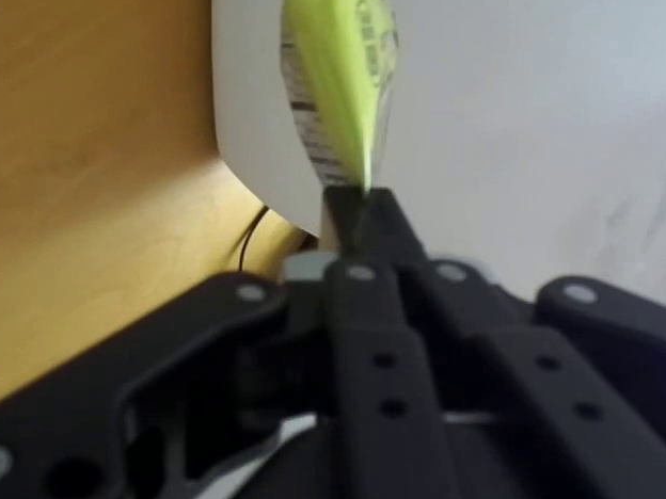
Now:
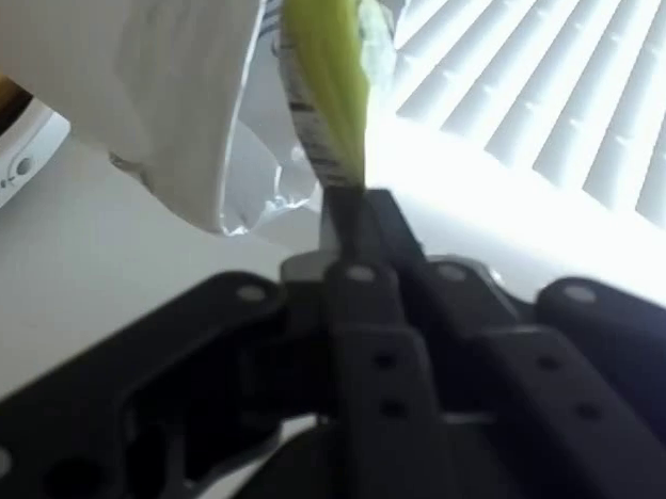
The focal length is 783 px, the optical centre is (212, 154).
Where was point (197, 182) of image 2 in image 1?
out of view
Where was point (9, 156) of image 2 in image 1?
hidden
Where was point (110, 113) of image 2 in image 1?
hidden
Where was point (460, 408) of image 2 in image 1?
on the gripper
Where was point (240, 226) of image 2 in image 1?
out of view
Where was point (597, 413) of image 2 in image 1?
on the gripper
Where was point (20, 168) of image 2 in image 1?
hidden
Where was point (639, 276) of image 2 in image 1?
out of view
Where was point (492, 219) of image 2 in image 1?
out of view
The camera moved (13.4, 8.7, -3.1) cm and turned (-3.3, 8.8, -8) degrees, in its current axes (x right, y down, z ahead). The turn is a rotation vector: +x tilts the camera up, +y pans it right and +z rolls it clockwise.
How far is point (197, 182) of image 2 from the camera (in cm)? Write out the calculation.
Match in image 1: out of view, so can't triangulate
Depth ≈ 38.5 cm
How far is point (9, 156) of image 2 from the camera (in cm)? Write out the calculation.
Match in image 1: hidden, so can't triangulate
Depth ≈ 61.7 cm
